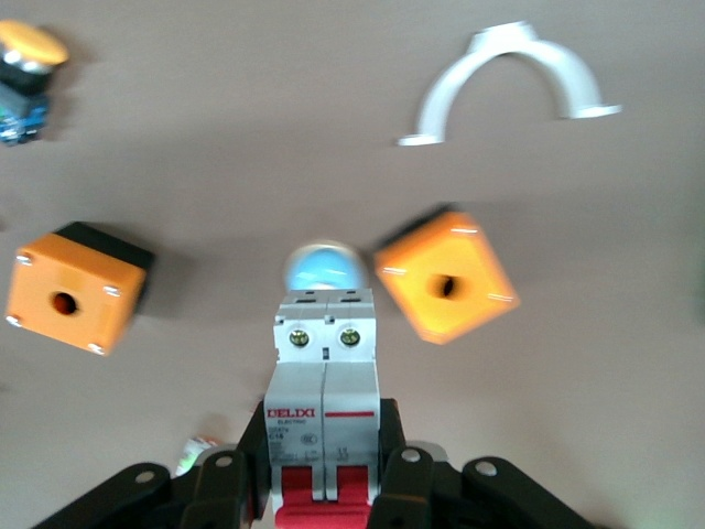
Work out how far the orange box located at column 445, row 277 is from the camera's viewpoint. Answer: about 32.3 cm
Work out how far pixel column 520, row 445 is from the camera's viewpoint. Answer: about 47.3 cm
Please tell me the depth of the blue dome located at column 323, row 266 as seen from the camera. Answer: about 34.4 cm
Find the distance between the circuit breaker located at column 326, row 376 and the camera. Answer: about 13.9 cm
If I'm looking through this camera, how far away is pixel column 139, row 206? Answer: about 35.8 cm
